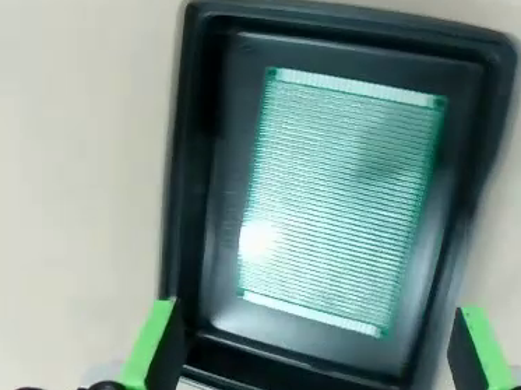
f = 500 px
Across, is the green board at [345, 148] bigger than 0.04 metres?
Yes

